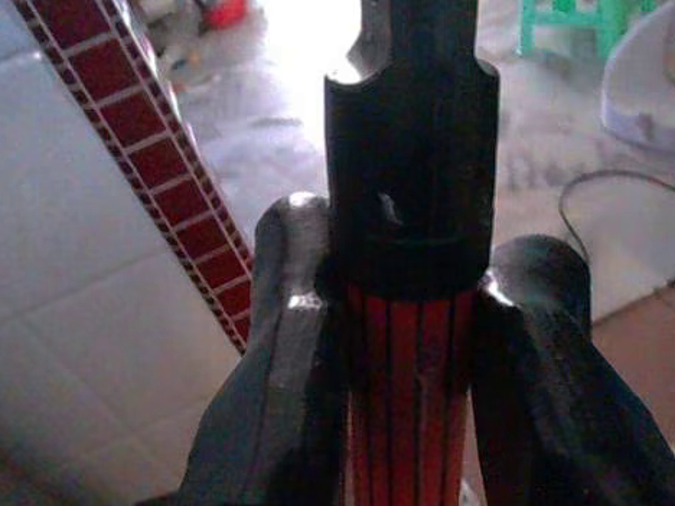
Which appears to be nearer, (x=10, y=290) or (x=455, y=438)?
(x=455, y=438)

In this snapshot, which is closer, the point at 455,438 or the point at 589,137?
the point at 455,438

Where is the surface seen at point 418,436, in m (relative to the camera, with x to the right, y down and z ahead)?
(0.013, 0.029, 0.093)

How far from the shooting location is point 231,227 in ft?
2.068

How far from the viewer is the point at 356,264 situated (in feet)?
0.256

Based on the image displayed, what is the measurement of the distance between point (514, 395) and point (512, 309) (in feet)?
0.038

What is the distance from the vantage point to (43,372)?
2.174 feet

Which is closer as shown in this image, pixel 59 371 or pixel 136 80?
pixel 136 80

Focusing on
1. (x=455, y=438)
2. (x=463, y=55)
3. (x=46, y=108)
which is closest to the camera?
(x=463, y=55)

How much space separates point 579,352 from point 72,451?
79.2cm

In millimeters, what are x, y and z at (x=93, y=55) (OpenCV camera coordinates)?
(-205, -167, 503)

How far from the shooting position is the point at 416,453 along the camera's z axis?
0.096m

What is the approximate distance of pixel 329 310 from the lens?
3.05 inches

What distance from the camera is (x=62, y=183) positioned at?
55.6cm

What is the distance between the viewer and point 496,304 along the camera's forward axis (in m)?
0.077

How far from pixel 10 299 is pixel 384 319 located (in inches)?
24.52

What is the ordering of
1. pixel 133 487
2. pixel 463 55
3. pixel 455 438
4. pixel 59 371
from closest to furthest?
pixel 463 55, pixel 455 438, pixel 59 371, pixel 133 487

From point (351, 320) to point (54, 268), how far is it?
0.591 m

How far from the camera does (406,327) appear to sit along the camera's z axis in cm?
8.0

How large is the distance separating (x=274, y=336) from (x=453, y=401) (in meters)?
0.035

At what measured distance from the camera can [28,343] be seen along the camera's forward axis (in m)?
0.638

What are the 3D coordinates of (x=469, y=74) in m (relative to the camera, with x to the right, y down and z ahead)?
(0.015, -0.020, 0.065)

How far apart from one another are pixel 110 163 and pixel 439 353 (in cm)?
53.5
